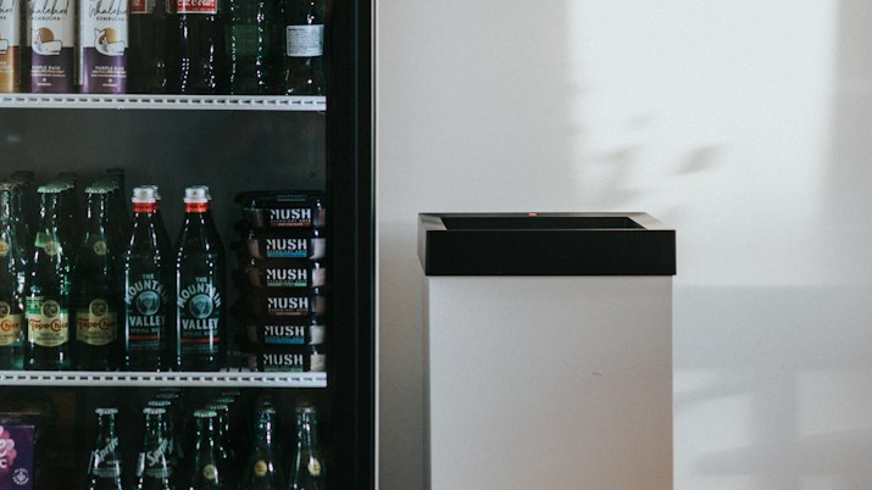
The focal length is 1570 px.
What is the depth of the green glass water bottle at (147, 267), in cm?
283.4
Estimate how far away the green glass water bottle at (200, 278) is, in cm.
284.4
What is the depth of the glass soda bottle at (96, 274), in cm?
287.1
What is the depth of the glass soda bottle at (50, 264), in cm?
287.7
